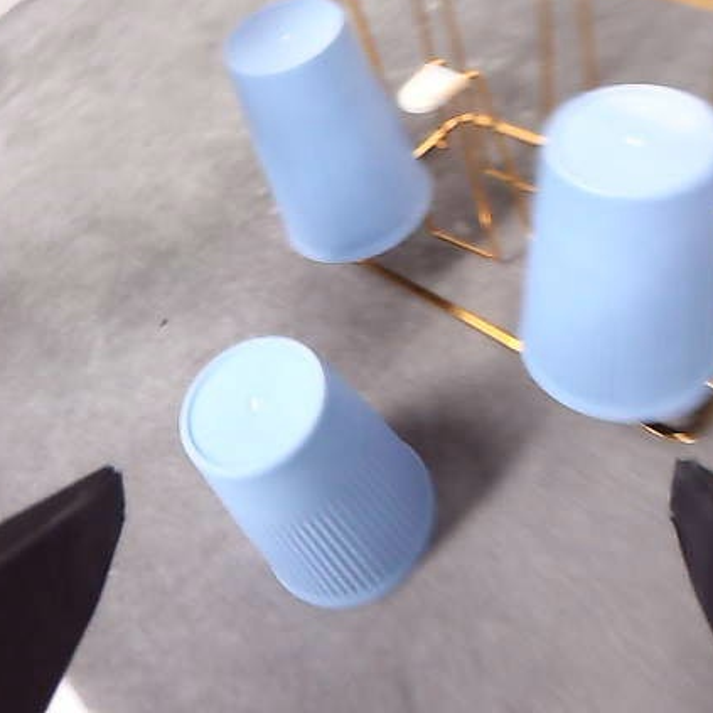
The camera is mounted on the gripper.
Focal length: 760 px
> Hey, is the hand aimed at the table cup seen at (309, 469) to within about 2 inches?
nope
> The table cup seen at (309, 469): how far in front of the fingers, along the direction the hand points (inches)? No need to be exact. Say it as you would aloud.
five inches
